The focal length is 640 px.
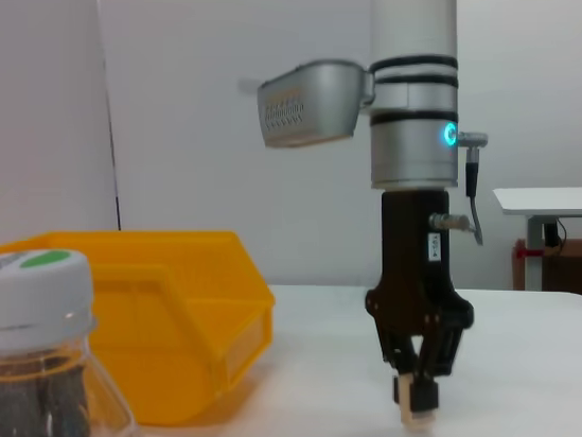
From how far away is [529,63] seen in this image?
2.501 metres

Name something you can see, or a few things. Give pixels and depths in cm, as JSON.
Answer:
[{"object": "eraser", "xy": [418, 418], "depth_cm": 41.5}]

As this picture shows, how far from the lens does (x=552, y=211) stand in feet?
6.191

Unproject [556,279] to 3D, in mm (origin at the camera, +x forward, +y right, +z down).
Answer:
(2292, 934, 216)

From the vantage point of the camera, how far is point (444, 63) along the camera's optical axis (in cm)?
36.9

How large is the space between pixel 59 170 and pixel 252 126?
0.241 meters

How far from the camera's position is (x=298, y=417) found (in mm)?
462

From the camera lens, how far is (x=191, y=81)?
2.751 feet

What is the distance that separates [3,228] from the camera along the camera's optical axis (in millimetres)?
672

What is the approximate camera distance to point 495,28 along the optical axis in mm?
2497

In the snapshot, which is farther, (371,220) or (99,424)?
(371,220)

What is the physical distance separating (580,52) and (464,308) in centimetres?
240.6

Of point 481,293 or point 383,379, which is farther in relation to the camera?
point 481,293

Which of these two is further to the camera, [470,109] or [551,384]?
[470,109]

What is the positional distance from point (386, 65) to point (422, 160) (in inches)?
2.29

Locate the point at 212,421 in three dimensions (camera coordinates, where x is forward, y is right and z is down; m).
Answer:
(0.463, -0.056, 0.146)

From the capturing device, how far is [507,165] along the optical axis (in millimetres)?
2586

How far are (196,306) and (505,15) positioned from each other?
2.293 metres
